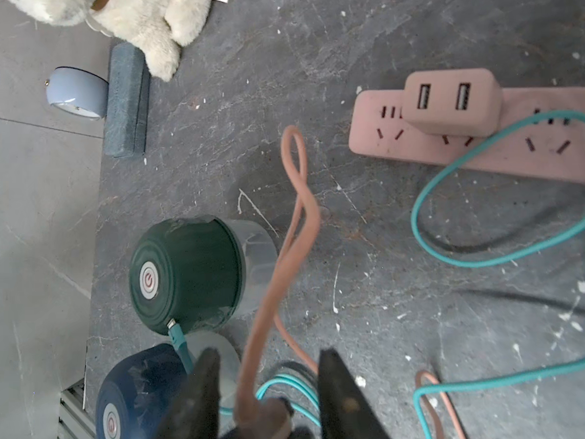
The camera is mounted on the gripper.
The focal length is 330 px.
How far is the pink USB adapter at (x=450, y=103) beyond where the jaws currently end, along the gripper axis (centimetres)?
10.0
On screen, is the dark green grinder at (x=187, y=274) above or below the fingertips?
above
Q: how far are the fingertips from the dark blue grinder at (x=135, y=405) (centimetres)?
21.9
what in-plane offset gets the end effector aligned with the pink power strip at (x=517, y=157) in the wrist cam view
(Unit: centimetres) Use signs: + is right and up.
+13.4, +1.5
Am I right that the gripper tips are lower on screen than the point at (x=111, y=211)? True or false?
true
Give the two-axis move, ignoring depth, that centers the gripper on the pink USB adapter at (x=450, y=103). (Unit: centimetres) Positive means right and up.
+8.7, +4.5
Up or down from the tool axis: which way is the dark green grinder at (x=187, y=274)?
down
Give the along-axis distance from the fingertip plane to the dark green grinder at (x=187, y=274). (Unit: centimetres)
11.6
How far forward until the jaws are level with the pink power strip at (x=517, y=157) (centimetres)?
10.6
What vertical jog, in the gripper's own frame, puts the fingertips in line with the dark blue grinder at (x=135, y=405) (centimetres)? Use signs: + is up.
-17.0
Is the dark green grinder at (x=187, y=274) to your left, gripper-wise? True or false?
true
